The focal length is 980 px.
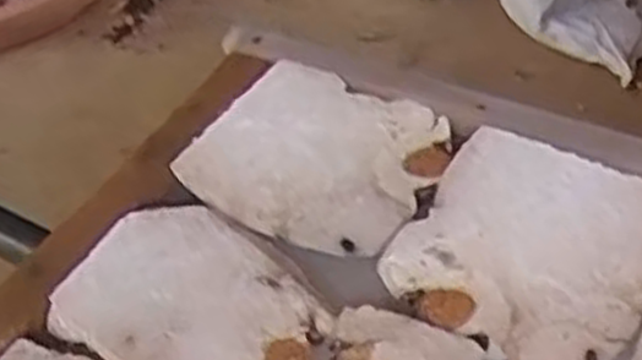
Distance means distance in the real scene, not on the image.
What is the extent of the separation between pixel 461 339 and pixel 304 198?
3.91 inches

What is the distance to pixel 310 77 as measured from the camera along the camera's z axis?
50.8cm

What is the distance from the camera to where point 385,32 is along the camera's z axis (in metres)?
1.431

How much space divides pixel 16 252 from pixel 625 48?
900mm

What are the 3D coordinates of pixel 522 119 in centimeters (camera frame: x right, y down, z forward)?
(9.8, -2.9, 47.8)

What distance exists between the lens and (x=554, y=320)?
0.407 m

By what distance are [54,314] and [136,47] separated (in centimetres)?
104.4

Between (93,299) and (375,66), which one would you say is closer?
(93,299)

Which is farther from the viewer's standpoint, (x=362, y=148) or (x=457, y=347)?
(x=362, y=148)

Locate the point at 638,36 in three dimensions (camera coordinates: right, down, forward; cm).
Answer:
(42.2, -19.1, 131.0)

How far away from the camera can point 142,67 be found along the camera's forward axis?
1.400 meters

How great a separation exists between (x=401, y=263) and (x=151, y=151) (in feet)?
0.440

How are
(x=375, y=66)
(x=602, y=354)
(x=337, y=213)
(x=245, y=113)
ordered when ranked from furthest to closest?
(x=375, y=66) → (x=245, y=113) → (x=337, y=213) → (x=602, y=354)

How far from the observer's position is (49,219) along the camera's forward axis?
1.279m

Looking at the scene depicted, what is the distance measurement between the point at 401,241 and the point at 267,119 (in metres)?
0.097

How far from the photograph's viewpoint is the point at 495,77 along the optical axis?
1.318 metres

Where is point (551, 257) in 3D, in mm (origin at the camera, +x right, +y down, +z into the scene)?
(100, 34, 424)

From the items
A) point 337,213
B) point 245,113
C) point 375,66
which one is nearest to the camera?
point 337,213

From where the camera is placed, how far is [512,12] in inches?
54.60

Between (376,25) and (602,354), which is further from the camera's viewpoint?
(376,25)

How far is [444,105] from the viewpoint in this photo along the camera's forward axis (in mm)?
487

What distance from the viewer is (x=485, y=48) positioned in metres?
1.360

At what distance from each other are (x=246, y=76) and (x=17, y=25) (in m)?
1.022
